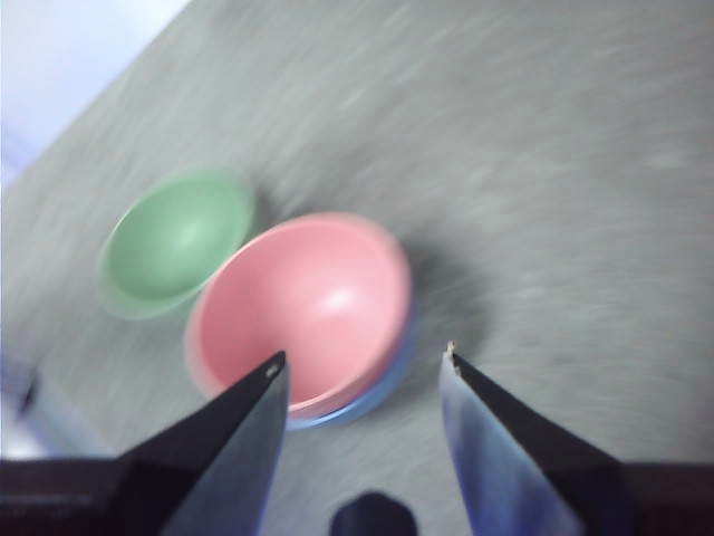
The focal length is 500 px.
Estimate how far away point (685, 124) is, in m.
0.40
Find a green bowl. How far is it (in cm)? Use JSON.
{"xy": [177, 240], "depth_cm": 53.0}
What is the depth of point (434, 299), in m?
0.40
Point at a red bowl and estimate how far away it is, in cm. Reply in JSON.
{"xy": [300, 313], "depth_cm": 39.6}
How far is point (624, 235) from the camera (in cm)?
37.4
